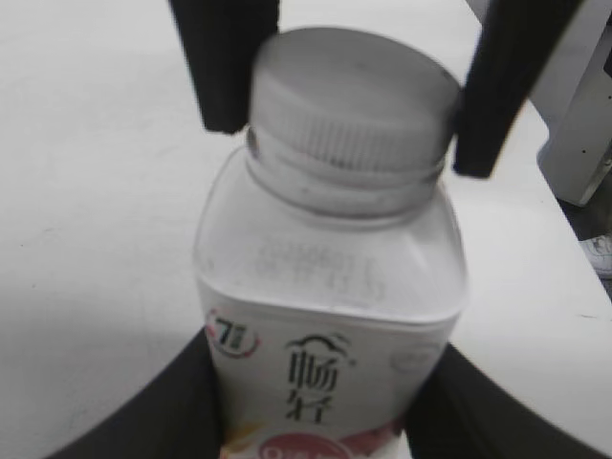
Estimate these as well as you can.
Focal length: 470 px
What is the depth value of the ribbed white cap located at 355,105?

0.075 m.

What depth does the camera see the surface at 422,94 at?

0.079 m.

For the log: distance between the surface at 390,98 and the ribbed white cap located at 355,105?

0.007 m.

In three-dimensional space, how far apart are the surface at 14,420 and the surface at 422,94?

0.156 m.

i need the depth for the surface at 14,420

0.149 m.

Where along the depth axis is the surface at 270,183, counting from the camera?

0.083 m.

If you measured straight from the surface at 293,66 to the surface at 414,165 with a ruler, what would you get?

0.027 m.

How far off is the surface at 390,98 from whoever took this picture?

0.077 m.

